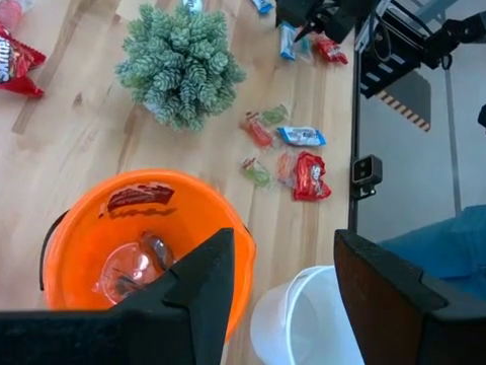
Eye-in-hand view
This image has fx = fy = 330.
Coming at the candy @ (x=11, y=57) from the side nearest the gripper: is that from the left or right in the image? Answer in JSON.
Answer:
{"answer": "right"}
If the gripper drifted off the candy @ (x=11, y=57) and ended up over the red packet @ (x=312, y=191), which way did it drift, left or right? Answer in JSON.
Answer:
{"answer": "right"}
